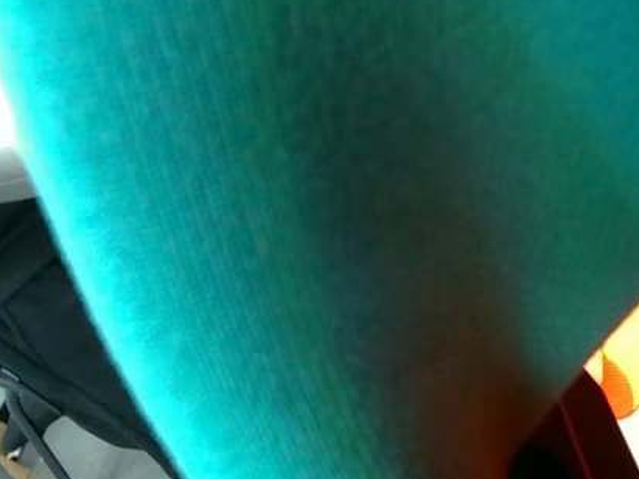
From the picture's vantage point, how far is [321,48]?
4.3 centimetres

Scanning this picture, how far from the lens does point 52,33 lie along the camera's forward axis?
0.04m

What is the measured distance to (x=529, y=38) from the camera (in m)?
0.05

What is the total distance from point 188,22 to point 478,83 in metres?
0.02

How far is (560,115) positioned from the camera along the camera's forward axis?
0.166 feet

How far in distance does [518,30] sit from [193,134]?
2.6 centimetres

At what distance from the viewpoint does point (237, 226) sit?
0.149 ft

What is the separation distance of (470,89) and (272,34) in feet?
0.05

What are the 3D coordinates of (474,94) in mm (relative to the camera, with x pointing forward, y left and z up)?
(47, -12, 11)

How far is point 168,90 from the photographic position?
42mm

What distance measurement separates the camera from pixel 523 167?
0.05m

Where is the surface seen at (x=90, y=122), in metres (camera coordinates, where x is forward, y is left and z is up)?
(0.042, 0.015, 0.008)

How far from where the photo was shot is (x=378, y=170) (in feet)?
0.15

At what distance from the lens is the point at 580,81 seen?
1.95 inches

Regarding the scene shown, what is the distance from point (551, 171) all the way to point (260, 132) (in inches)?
1.02

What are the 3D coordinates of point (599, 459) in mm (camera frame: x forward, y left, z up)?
(62, -29, -23)

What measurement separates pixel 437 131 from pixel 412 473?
0.03 m

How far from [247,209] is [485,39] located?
0.02 metres
